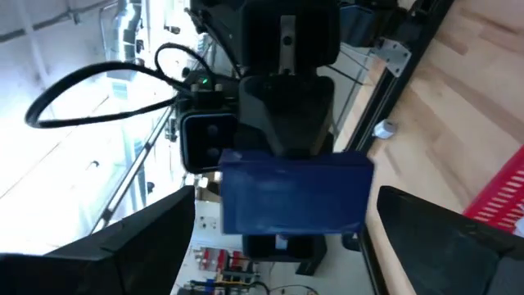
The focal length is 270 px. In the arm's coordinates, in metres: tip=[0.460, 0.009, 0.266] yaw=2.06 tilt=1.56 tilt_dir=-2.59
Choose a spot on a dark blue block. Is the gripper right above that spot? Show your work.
Dark blue block: at (290, 197)
Going straight down, the gripper lands at: (288, 196)
Offset right in the picture: about 0.001 m
Offset up in the picture: about 0.000 m
Picture right, in the arm's axes = (cos(yaw), sin(yaw)) = (cos(2.06), sin(2.06)) = (-0.470, 0.883)
Picture up, in the arm's axes = (-sin(yaw), cos(yaw)) = (-0.883, -0.470)
Move = offset right * picture right + offset up * picture up = 0.001 * (-0.470, 0.883) + 0.000 * (-0.883, -0.470) = (0.000, 0.001) m
Target = tip + move = (0.460, 0.009) + (0.000, 0.001) = (0.460, 0.010) m
Distance to move = sqrt(0.000^2 + 0.001^2) = 0.001 m
Lined up (within 0.02 m)? 0.001 < 0.02, so yes
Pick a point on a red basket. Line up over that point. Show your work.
Red basket: at (494, 209)
Going straight down, the gripper lands at: (288, 196)
Offset right in the picture: about -0.054 m, after correcting for the viewing angle (in raw pixels, the point is right of the landing spot)
Offset up in the picture: about 0.130 m, after correcting for the viewing angle (in raw pixels, the point is below the landing spot)
Picture right, in the arm's axes = (cos(yaw), sin(yaw)) = (cos(2.06), sin(2.06)) = (-0.470, 0.883)
Picture up, in the arm's axes = (-sin(yaw), cos(yaw)) = (-0.883, -0.470)
Move = offset right * picture right + offset up * picture up = -0.054 * (-0.470, 0.883) + 0.130 * (-0.883, -0.470) = (-0.089, -0.109) m
Target = tip + move = (0.460, 0.009) + (-0.089, -0.109) = (0.371, -0.100) m
Distance to move = sqrt((-0.089)^2 + (-0.109)^2) = 0.141 m
Lined up before the move (within 0.02 m)? 0.141 >= 0.02, so no
